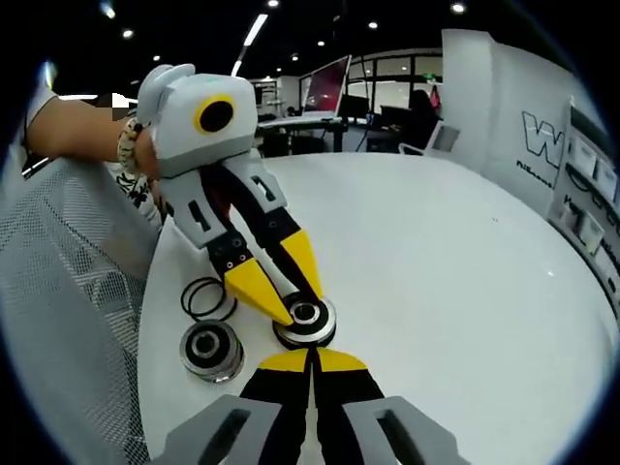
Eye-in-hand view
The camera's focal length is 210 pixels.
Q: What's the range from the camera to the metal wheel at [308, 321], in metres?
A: 0.125 metres.
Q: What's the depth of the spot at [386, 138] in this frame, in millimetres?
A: 1417 millimetres.
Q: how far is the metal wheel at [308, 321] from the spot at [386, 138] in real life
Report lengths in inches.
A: 66.5 inches.
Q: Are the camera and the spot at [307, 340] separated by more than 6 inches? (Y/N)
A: N.
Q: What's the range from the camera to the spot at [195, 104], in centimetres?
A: 7.5 centimetres.
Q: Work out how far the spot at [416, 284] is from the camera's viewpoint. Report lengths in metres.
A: 0.173 metres.
